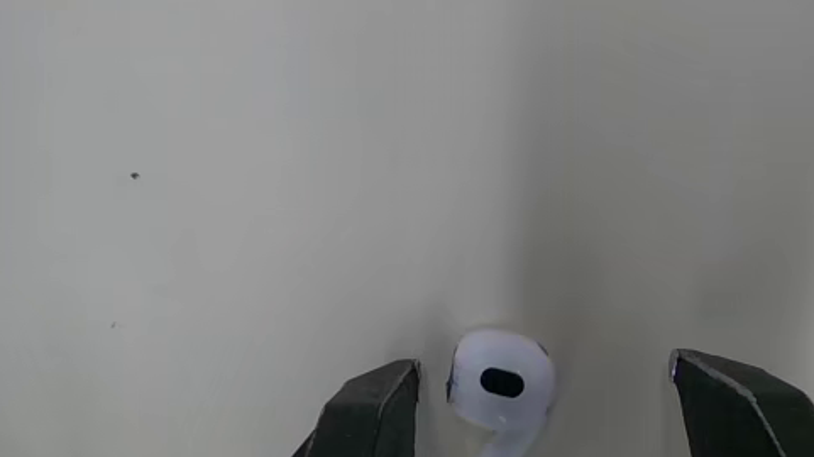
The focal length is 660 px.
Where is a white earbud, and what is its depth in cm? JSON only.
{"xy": [501, 385], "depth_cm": 10.2}
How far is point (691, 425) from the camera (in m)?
0.10
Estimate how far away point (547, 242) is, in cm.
9.9
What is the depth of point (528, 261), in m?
0.10
